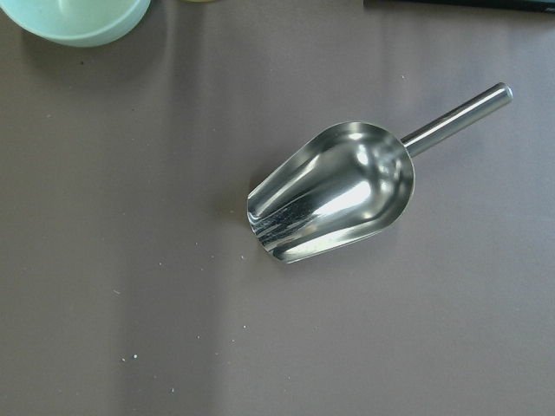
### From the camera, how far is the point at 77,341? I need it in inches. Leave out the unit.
14.3

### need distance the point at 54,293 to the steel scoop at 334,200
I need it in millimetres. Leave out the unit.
268

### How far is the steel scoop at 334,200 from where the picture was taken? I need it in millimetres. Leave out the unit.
349

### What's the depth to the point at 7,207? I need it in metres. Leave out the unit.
0.368

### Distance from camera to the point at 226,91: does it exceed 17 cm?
yep

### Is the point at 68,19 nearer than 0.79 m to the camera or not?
yep

